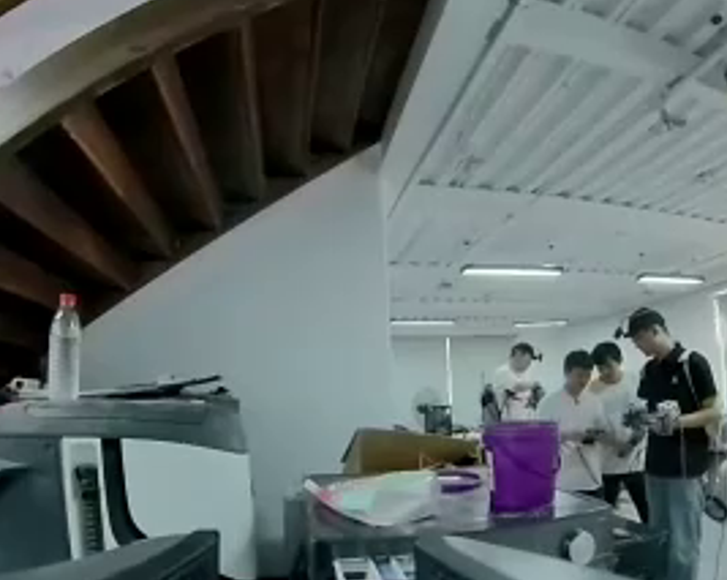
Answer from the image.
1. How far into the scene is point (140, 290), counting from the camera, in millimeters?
1887
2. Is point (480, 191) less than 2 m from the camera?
No
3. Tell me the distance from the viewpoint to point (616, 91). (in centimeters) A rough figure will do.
204
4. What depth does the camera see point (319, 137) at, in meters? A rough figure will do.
2.12
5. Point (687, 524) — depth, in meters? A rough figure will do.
1.67
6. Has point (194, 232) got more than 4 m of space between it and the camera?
No
